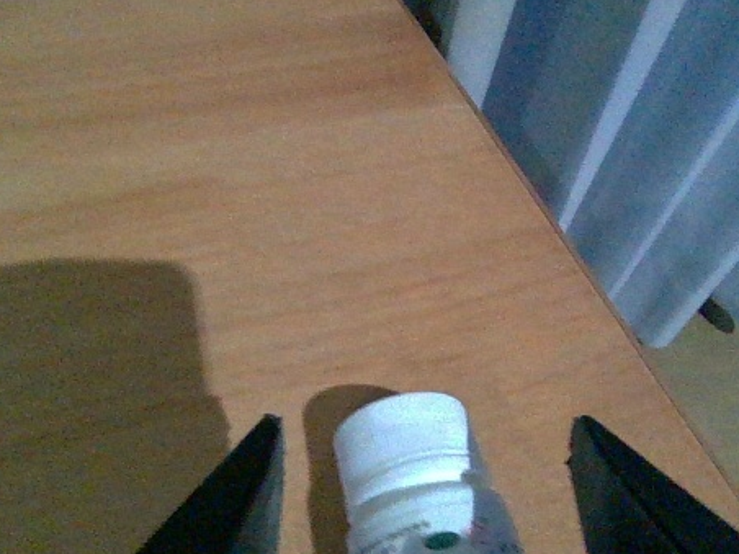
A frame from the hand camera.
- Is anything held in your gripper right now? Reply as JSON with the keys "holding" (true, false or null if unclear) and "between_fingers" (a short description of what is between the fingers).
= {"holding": null, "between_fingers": "a bottle-like object with a white cap"}
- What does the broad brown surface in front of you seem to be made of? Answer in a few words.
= Wood or wood-look laminate
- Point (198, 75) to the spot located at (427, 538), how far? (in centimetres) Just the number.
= 17.7
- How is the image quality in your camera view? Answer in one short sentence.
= The image is dim, grainy and somewhat blurry.
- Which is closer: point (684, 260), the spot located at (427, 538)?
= spot located at (427, 538)
